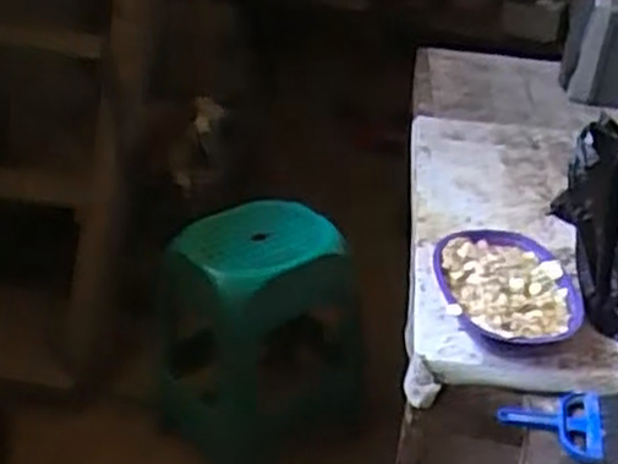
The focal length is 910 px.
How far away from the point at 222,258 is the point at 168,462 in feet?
1.623

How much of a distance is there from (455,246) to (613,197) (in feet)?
0.919

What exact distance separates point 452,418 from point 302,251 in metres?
0.491

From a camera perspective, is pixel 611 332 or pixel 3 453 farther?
pixel 3 453

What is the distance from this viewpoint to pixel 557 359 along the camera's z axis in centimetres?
141.7

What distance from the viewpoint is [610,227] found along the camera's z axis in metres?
1.481

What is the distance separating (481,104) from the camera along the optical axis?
7.703 ft

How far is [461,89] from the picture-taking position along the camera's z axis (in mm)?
2406

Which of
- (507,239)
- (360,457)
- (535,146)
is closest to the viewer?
(507,239)

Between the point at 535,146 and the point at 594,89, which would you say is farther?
the point at 594,89

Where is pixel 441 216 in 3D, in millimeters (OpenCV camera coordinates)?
(273, -33, 1871)

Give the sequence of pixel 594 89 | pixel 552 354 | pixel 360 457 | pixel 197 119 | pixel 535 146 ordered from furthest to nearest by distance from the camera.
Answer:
pixel 197 119
pixel 594 89
pixel 535 146
pixel 360 457
pixel 552 354

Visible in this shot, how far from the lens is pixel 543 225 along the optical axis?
1.776m

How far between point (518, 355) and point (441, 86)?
1.161m

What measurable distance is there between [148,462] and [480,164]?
3.260 feet

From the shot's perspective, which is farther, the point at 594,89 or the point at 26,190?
the point at 594,89

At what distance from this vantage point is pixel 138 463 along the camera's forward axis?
6.291 ft

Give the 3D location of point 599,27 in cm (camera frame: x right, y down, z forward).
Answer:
(76.7, -54.0, 238.7)

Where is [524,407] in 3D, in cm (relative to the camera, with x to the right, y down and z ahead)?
(31.8, 25.9, 132.3)

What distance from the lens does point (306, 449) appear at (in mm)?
1916

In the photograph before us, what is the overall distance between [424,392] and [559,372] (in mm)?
218

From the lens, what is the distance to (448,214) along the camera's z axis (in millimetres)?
1864

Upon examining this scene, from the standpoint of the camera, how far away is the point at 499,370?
1.415 meters
